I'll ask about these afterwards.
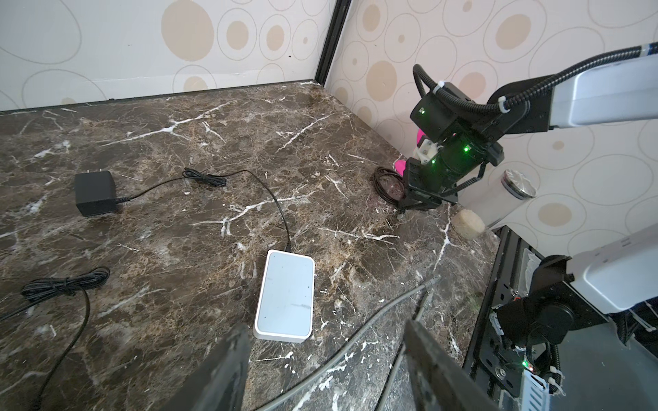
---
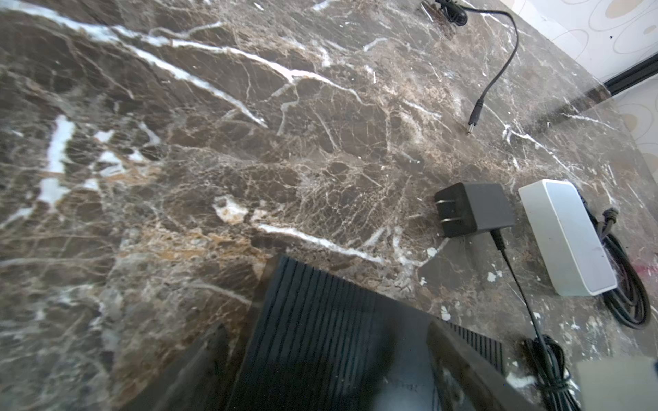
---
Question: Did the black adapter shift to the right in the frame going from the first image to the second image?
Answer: yes

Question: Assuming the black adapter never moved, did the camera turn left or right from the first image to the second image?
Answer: left

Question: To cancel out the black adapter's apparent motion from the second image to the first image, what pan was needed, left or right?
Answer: left

